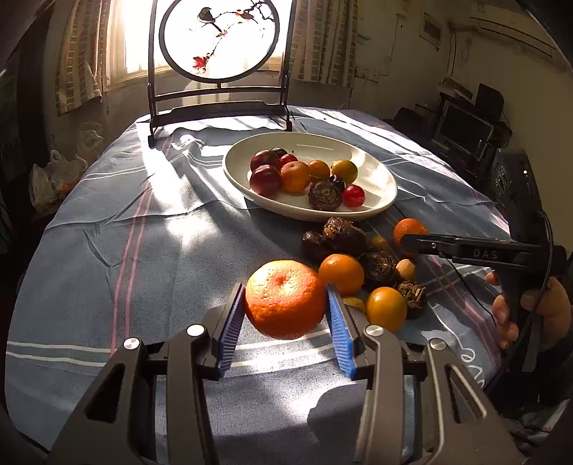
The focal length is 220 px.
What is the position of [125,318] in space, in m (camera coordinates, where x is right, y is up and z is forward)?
(-0.135, -0.071, 0.142)

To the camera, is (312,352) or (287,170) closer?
(312,352)

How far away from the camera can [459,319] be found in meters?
0.16

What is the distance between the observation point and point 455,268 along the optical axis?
213mm

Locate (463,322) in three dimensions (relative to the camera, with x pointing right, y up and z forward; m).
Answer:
(0.184, -0.090, 0.156)

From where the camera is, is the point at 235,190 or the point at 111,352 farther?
the point at 235,190

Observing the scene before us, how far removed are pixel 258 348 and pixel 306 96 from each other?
50.87 inches

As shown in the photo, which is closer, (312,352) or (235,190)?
(312,352)

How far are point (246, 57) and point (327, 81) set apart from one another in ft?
2.44

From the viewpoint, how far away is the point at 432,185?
0.39 meters

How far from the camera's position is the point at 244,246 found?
0.702ft

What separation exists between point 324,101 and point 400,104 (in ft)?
2.12

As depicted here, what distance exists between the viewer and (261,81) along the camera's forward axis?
99.8 cm

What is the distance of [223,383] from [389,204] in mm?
252

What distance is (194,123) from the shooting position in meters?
0.50

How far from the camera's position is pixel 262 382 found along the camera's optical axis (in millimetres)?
125

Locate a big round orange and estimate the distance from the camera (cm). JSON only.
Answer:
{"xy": [285, 300], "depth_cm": 10.8}

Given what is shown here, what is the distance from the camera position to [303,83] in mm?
1026
